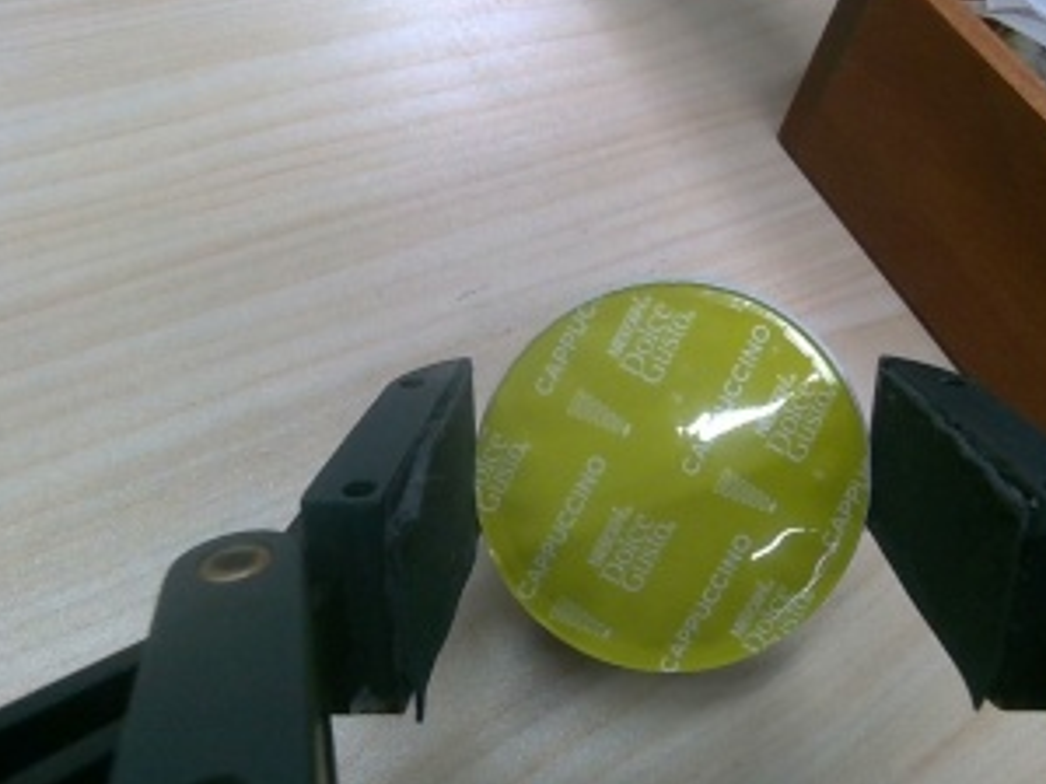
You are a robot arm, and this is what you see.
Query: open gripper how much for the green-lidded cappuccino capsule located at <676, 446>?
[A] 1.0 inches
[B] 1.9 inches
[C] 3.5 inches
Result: [B] 1.9 inches
